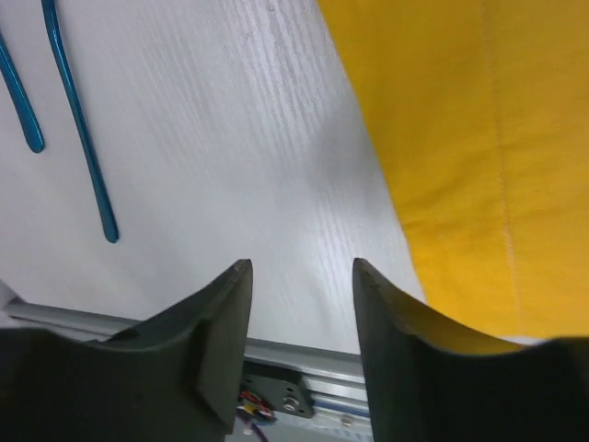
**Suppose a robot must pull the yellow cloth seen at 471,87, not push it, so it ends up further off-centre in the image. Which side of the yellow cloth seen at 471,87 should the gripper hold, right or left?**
right

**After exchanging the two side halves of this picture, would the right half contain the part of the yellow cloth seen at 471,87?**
no

